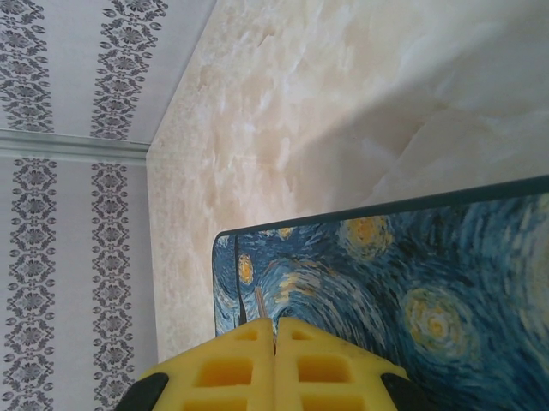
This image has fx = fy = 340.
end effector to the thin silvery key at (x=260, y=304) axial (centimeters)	3.2
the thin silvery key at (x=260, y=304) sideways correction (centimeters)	0.6 left
